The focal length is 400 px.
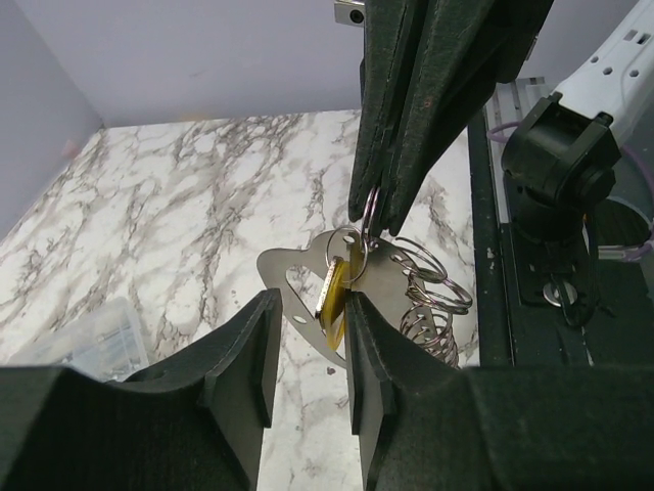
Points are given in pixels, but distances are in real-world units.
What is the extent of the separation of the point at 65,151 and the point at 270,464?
2.294 ft

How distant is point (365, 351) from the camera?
0.09 metres

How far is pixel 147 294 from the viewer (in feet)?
1.63

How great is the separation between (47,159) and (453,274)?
28.38 inches

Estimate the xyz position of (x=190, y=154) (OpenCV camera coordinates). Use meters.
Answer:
(-0.237, -0.161, 0.676)

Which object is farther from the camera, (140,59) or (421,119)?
(140,59)

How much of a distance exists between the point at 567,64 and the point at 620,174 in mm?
234

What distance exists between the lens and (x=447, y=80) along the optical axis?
0.355 feet

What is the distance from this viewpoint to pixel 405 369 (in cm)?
7.6

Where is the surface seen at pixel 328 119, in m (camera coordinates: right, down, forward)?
(-0.003, -0.218, 0.666)

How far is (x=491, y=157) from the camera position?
0.54 metres

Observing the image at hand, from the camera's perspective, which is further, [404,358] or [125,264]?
[125,264]

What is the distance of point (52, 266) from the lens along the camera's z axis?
565 millimetres

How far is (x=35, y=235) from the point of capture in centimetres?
61.8

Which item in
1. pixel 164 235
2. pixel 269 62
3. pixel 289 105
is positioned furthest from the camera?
pixel 289 105

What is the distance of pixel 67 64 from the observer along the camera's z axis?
72.5 cm

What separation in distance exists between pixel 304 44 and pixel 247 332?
0.64 metres

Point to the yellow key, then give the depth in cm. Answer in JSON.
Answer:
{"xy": [333, 292], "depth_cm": 13.7}
